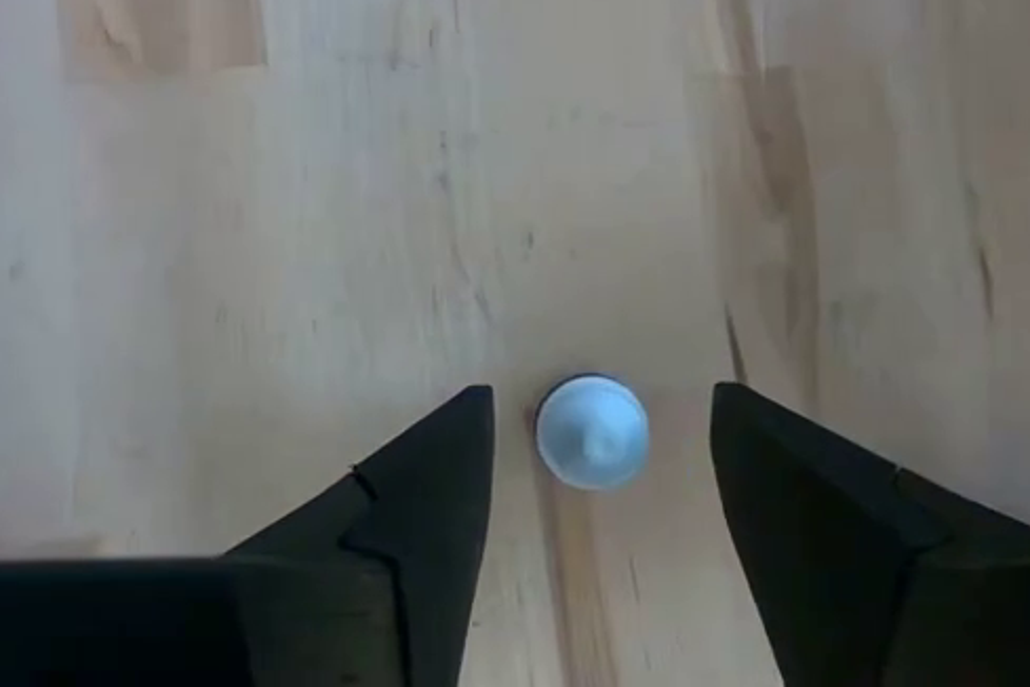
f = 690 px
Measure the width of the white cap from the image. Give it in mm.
20 mm.

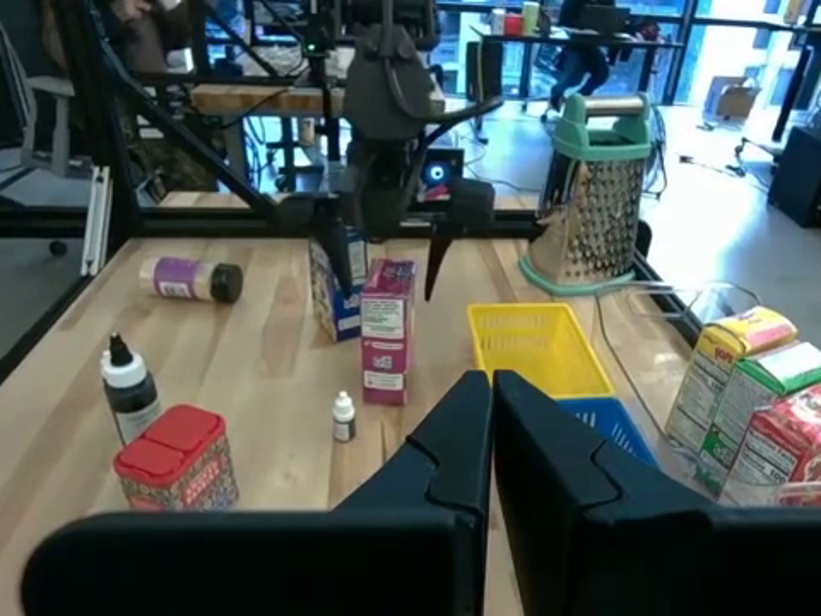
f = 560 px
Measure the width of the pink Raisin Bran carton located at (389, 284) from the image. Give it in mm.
44 mm.

